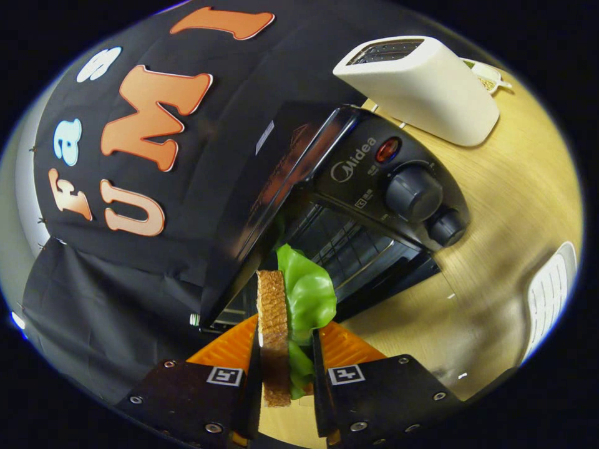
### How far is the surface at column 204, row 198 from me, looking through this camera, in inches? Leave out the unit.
24.1

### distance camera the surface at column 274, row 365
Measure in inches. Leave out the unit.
3.3

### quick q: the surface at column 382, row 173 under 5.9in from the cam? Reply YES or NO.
YES

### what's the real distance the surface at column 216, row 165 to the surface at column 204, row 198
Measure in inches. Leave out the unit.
5.7

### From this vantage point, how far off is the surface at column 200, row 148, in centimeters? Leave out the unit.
47.9

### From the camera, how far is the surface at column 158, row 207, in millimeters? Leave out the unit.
598

